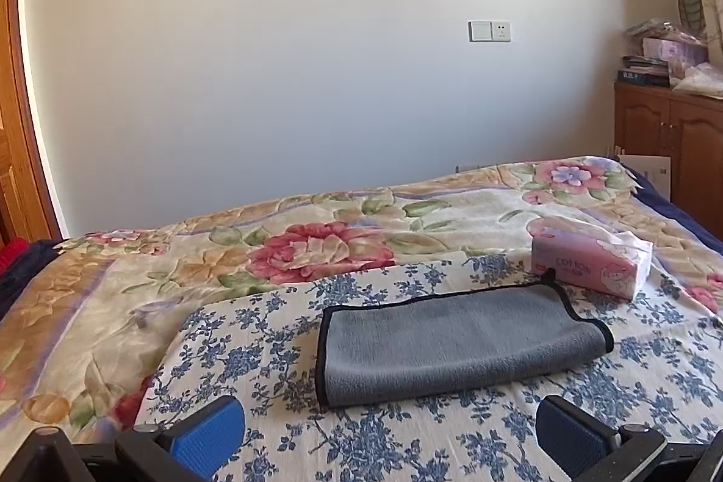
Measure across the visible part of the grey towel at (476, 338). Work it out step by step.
Real span ≈ 29.5 cm
Opposite edges: (317, 360), (601, 322)
Span in the image = sqrt((601 - 317)^2 + (360 - 322)^2) = 287 px
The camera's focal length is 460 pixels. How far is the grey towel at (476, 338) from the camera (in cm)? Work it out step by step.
Depth = focal length * real span / span in the image = 460 * 29.5 / 287 = 47.3 cm
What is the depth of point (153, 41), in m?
1.406
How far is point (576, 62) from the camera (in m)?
1.664
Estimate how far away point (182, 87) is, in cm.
151.9
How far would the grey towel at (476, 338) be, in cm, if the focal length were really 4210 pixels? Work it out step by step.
Depth = focal length * real span / span in the image = 4210 * 29.5 / 287 = 432.7 cm
